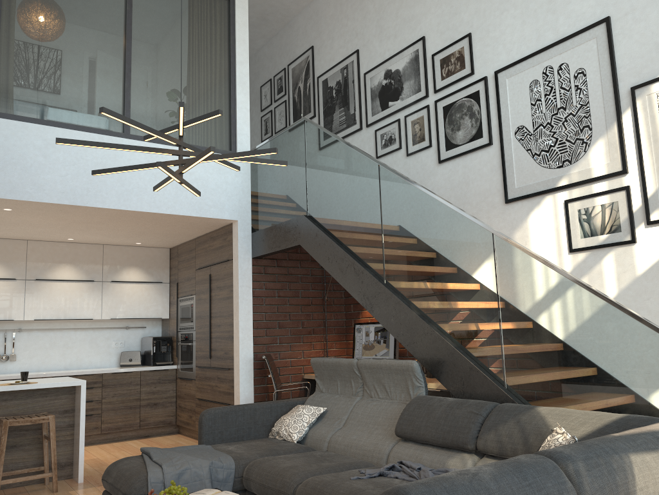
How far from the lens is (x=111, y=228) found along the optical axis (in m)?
6.26

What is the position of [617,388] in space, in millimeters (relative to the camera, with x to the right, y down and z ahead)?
(1435, 704, 2844)

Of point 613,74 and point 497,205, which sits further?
point 497,205

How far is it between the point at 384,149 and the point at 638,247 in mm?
2963

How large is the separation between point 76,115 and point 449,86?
11.6 feet

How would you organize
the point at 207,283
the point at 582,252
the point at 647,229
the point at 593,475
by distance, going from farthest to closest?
1. the point at 207,283
2. the point at 582,252
3. the point at 647,229
4. the point at 593,475

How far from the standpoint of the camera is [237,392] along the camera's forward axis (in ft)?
19.2

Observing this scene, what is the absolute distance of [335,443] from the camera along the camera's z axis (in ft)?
12.9

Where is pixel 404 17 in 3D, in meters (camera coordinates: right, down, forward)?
(0.80, -2.46, 6.11)

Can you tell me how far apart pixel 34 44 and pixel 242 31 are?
2.19 meters

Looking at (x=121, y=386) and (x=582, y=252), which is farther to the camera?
(x=121, y=386)

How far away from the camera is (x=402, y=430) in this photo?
3482 millimetres

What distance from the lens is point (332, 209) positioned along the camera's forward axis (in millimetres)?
4981

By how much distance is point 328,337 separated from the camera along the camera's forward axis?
21.3ft

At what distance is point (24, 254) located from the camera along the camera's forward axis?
6.72 meters

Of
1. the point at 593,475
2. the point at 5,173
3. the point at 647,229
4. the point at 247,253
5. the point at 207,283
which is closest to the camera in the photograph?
the point at 593,475

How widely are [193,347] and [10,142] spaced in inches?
121

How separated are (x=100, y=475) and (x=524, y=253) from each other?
4.16 m

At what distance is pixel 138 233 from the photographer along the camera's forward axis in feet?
21.7

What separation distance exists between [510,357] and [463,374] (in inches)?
14.2

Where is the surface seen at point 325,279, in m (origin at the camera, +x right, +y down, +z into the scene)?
(-0.05, 0.36, 6.51)

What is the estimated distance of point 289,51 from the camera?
26.6ft

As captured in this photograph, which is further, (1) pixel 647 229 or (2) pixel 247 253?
(2) pixel 247 253
